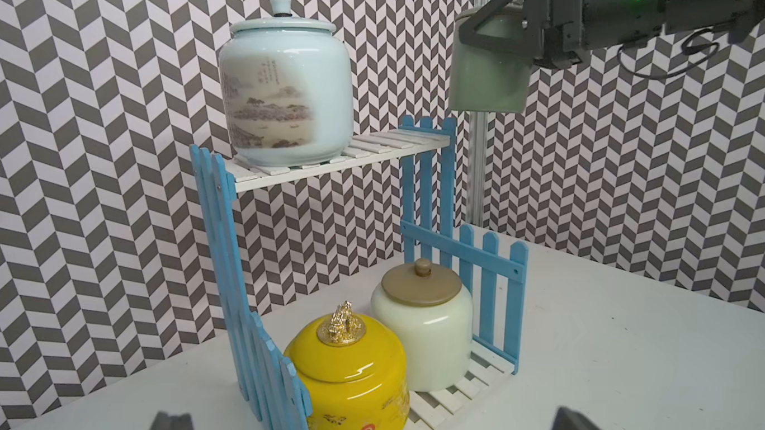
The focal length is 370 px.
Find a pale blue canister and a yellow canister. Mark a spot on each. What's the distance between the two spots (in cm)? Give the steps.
Pale blue canister: at (282, 62), depth ≈ 31.0 cm
Yellow canister: at (345, 354), depth ≈ 36.2 cm
Gap in the image plane ≈ 24.9 cm
Depth gap = 36.2 − 31.0 = 5.2 cm
Total distance = √(gap in the image plane² + depth gap²) = √(24.9² + 5.2²) = 25.4 cm
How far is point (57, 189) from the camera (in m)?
0.44
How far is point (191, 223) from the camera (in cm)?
55.4
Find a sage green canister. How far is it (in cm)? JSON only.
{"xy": [491, 76], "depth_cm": 35.9}
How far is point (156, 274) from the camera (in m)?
0.53
